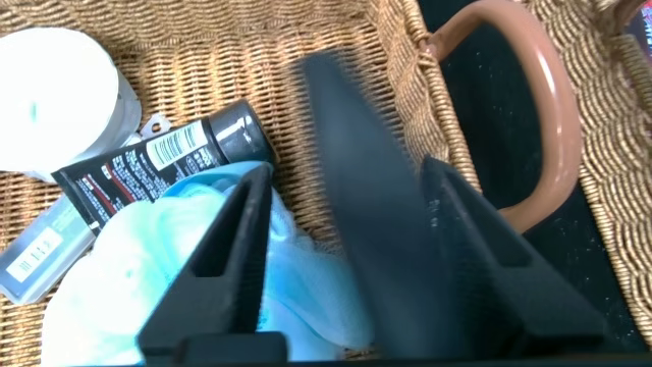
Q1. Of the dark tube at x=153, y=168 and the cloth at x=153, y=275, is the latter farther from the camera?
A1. No

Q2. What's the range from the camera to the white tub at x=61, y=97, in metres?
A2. 0.228

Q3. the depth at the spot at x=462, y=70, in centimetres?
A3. 25.9

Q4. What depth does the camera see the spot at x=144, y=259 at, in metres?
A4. 0.121

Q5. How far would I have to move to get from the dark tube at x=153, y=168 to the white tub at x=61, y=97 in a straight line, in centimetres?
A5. 9.9

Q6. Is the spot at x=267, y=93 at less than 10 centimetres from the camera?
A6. No

